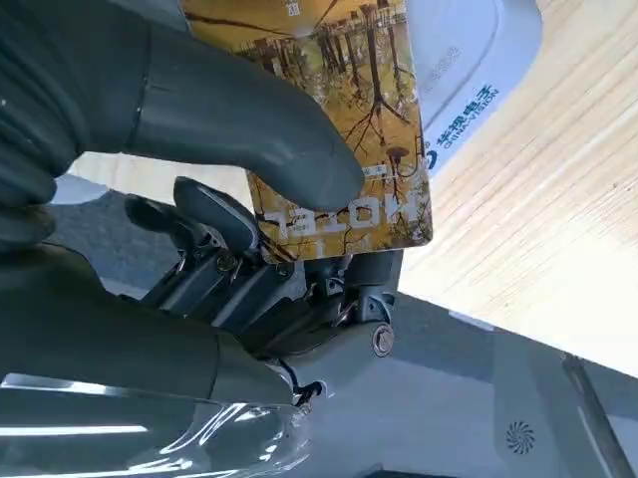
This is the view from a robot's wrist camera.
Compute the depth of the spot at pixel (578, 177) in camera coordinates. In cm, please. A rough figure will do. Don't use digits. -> Seventeen centimetres
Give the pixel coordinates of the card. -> (350, 120)
